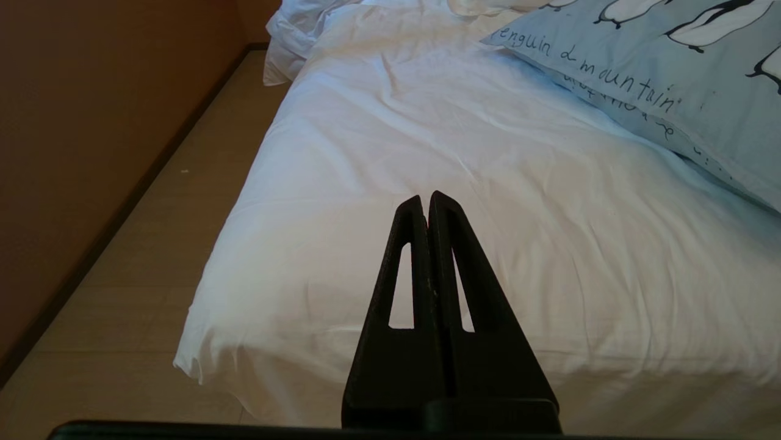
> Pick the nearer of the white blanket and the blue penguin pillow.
the white blanket
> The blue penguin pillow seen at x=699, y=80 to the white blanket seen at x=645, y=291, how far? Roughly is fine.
0.25 meters
